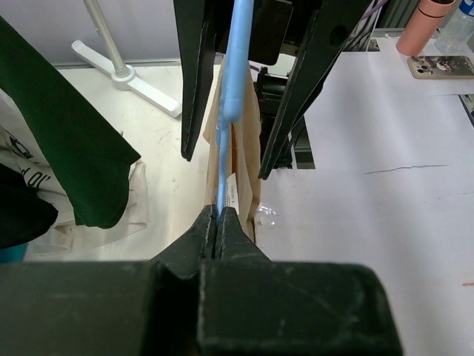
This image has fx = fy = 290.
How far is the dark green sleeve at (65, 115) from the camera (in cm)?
34.5
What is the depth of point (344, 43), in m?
0.13
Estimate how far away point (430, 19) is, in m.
0.64
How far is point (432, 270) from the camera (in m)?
0.48
